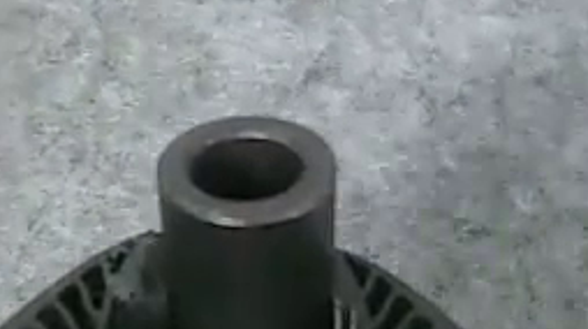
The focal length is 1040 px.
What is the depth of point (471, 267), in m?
0.238
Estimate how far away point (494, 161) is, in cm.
24.9
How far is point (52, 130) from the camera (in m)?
0.250
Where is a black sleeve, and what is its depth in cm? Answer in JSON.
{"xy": [246, 258], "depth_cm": 11.1}
